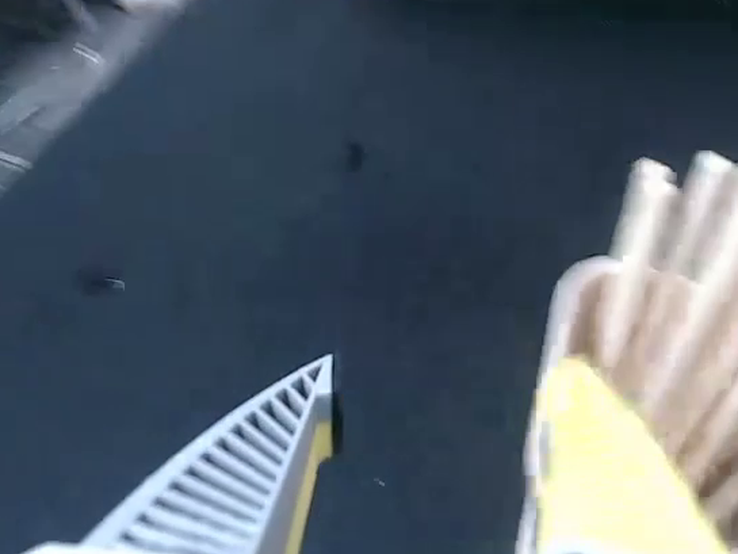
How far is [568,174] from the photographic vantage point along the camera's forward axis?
390 mm

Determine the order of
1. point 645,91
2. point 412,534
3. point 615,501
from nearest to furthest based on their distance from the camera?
point 615,501
point 412,534
point 645,91

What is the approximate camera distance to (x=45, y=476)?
0.34 m

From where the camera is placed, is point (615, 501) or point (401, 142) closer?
point (615, 501)

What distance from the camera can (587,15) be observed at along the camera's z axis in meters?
0.47

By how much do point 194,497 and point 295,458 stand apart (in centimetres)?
1.8

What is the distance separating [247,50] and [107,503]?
1.192ft

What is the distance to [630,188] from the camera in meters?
0.38

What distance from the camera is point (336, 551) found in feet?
0.95

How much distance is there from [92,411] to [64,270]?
0.367ft

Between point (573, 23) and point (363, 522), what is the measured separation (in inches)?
15.19

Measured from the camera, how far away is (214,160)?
1.486 feet

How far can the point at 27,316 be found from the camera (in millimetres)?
401

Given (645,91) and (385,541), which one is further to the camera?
(645,91)

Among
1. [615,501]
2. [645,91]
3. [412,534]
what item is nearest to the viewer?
[615,501]

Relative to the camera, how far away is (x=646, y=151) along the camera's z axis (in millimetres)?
389

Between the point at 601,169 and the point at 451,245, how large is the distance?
108 mm

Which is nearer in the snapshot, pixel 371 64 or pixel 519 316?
pixel 519 316

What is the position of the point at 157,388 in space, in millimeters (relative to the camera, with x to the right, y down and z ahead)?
(-123, 65, 360)

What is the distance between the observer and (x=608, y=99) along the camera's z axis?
0.42 metres

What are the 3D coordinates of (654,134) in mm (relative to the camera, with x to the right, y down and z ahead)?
(183, -91, 396)

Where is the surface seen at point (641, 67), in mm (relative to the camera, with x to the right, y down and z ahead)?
(190, -146, 430)

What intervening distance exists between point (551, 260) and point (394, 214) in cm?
10.3
